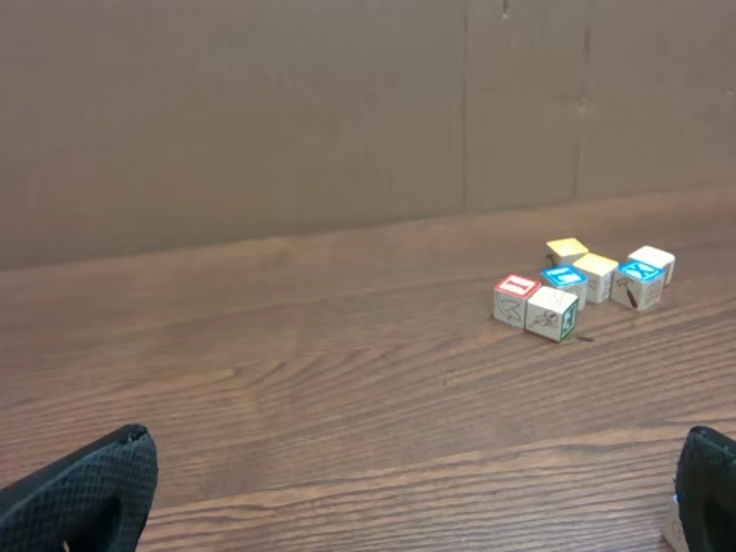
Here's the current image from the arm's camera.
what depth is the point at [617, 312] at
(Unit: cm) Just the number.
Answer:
40.7
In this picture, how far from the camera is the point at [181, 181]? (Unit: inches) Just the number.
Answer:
24.1
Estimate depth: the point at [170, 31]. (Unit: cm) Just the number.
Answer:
53.6
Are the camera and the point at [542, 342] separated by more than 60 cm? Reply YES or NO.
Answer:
NO
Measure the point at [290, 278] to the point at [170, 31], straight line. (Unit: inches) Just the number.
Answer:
11.3
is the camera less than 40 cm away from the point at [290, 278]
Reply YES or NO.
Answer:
NO
